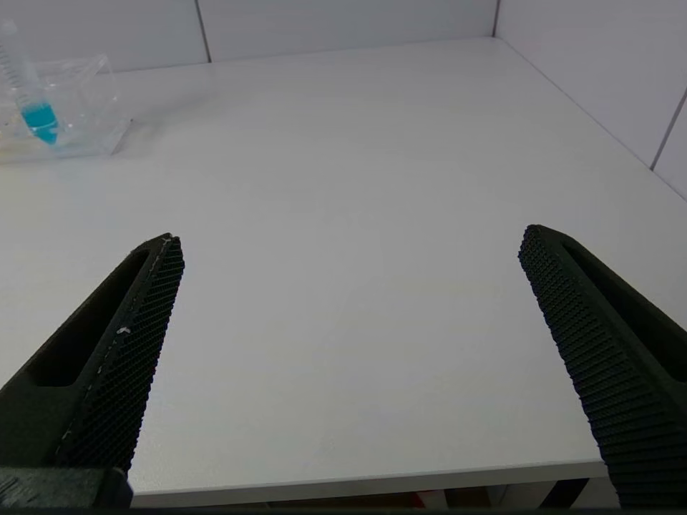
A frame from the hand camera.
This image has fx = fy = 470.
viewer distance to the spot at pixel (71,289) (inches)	13
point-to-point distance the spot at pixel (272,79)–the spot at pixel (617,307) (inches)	24
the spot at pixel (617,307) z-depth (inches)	4
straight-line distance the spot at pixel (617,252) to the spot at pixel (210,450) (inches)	12
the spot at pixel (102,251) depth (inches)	14
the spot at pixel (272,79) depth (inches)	24
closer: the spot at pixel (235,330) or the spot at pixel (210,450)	spot at pixel (210,450)
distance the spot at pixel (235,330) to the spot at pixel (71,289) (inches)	5
